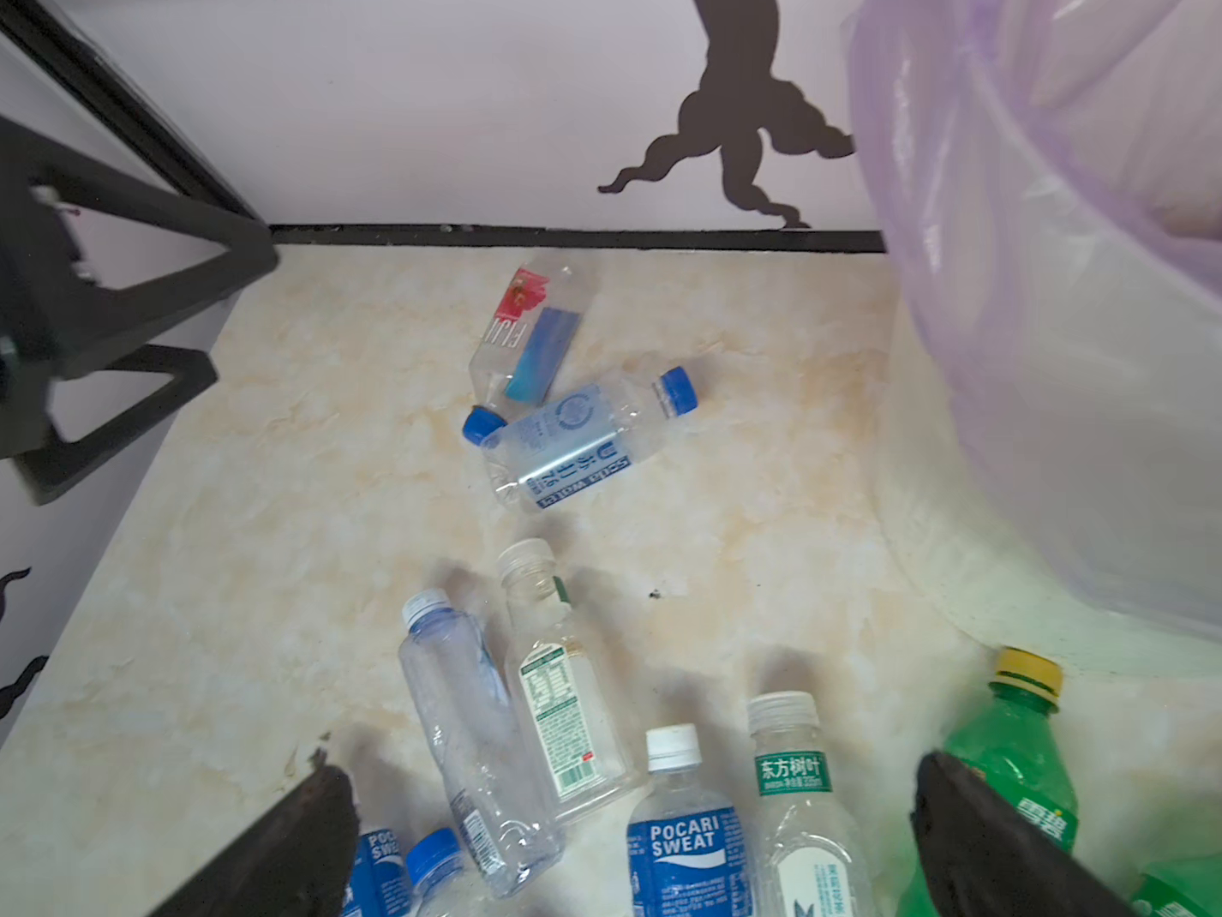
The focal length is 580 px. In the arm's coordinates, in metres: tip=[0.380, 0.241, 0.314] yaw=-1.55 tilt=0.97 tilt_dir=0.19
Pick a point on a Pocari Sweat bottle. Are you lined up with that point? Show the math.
Pocari Sweat bottle: at (688, 854)
Where the gripper would land if lowered straight down: (747, 782)
Error right in the image ~ -0.029 m
Error up in the image ~ -0.029 m
Image right, in the arm's axes = (cos(yaw), sin(yaw)) = (cos(-1.55), sin(-1.55)) = (0.021, -1.000)
Image up, in the arm's axes = (-sin(yaw), cos(yaw)) = (1.000, 0.021)
Move = error right * image right + error up * image up = -0.029 * (0.021, -1.000) + (-0.029) * (1.000, 0.021) = (-0.030, 0.028) m
New position = tip + move = (0.380, 0.241) + (-0.030, 0.028) = (0.350, 0.269) m
Distance to move = sqrt((-0.030)**2 + 0.028**2) = 0.041 m
Lined up (within 0.02 m)? 0.041 >= 0.02, so no
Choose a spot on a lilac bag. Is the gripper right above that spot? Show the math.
Lilac bag: at (1169, 370)
Where the gripper would land if lowered straight down: (747, 782)
Error right in the image ~ 0.105 m
Error up in the image ~ 0.066 m
Image right, in the arm's axes = (cos(yaw), sin(yaw)) = (cos(-1.55), sin(-1.55)) = (0.021, -1.000)
Image up, in the arm's axes = (-sin(yaw), cos(yaw)) = (1.000, 0.021)
Move = error right * image right + error up * image up = 0.105 * (0.021, -1.000) + 0.066 * (1.000, 0.021) = (0.068, -0.104) m
New position = tip + move = (0.380, 0.241) + (0.068, -0.104) = (0.448, 0.137) m
Distance to move = sqrt(0.068**2 + (-0.104)**2) = 0.124 m
Lined up (within 0.02 m)? 0.124 >= 0.02, so no
